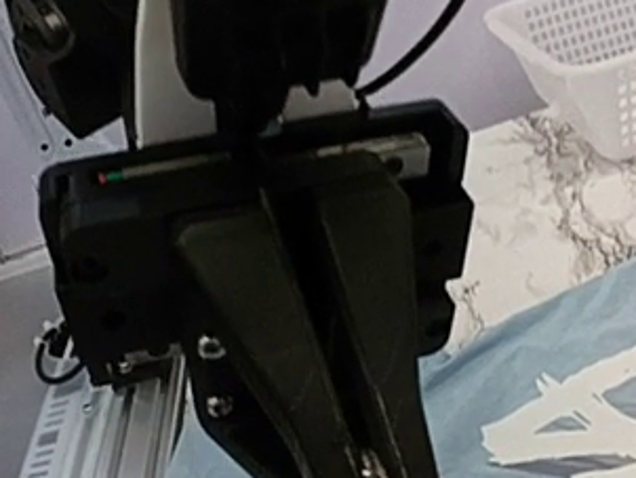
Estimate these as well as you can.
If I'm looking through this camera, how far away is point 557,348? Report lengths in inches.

16.9 inches

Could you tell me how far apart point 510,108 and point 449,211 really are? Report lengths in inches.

25.0 inches

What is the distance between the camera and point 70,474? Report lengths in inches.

18.8 inches

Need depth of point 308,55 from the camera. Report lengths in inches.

5.2 inches

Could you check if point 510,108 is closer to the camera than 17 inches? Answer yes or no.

no

